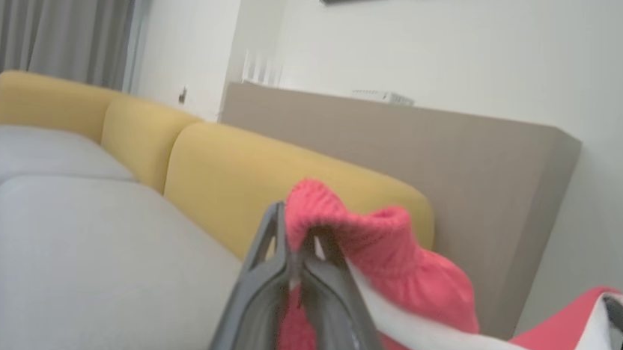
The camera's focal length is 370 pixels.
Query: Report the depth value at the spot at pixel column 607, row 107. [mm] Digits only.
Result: 993
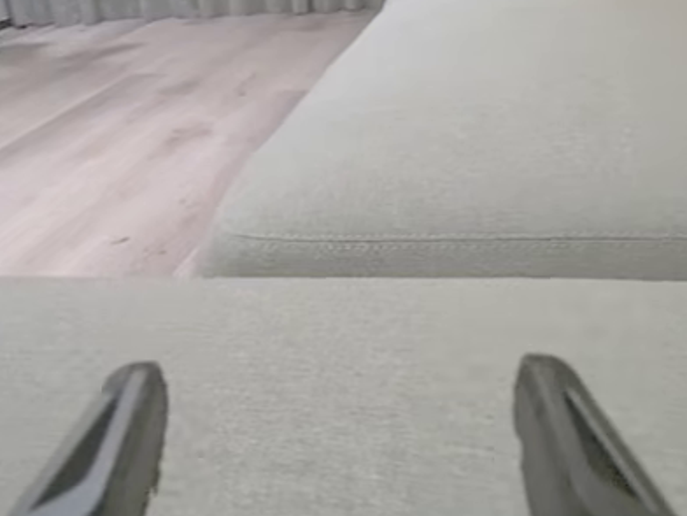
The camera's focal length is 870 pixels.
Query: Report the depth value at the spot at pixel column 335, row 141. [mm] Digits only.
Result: 717
